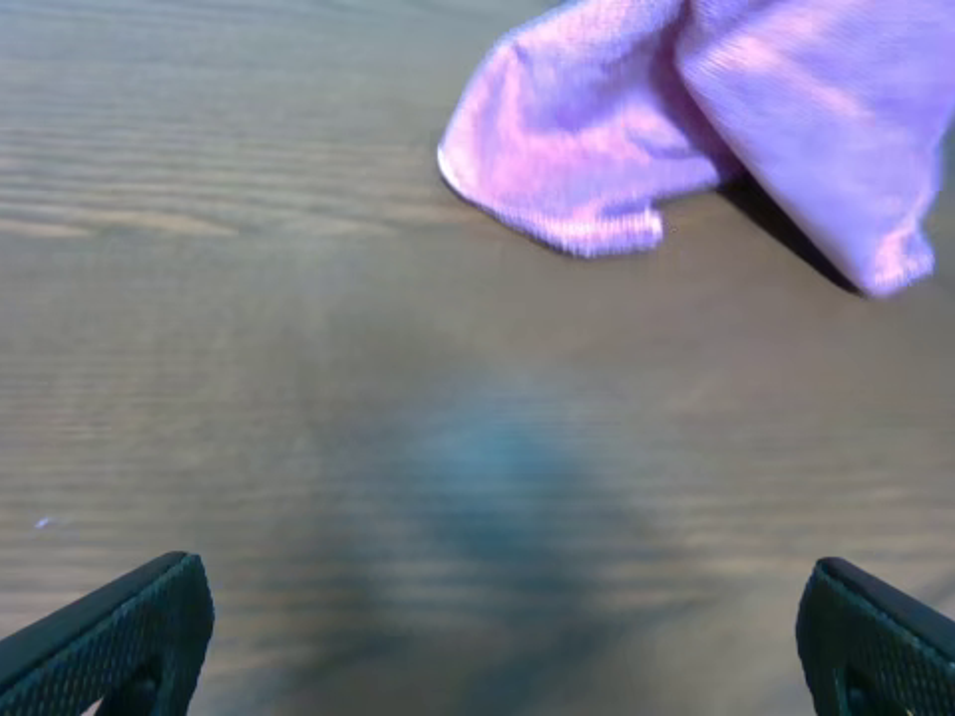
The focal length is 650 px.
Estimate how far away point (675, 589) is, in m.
0.22
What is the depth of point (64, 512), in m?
0.21
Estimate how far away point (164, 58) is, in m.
0.36
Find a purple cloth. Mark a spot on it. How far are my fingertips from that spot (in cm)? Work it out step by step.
Where the fingertips would meet: pixel (492, 589), depth ≈ 9.5 cm
Purple cloth: pixel (641, 98), depth ≈ 30.5 cm
Forward = object depth - fingertip depth = 30.5 - 9.5 = 21.0 cm
Right of the fingertips ≈ 6.8 cm
Down from the fingertips ≈ -15.7 cm
Total distance = √(forward² + right² + down²) = √(21.0² + 6.8² + (-15.7)²) = 27.1 cm
